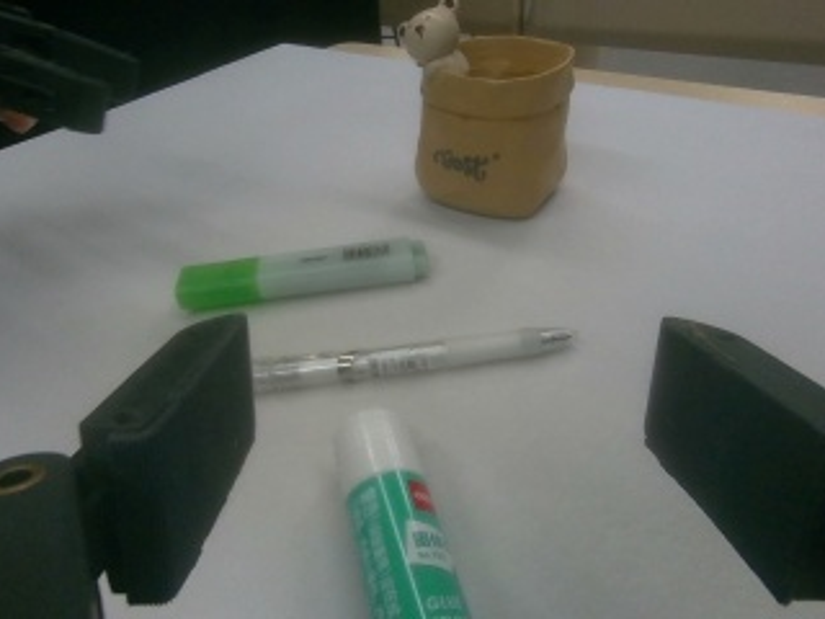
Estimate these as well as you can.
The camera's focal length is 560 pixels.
Distance of the marker at 377,264 from the lens? Give it in centimeters. Round it. Answer: ~27 cm
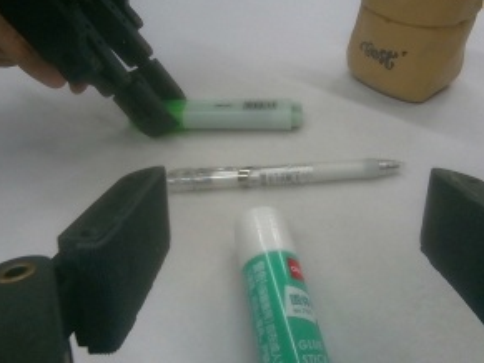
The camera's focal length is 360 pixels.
Distance of the glue stick at 285,328 from the lens? Give it in centimeters. Round it. Answer: ~13 cm
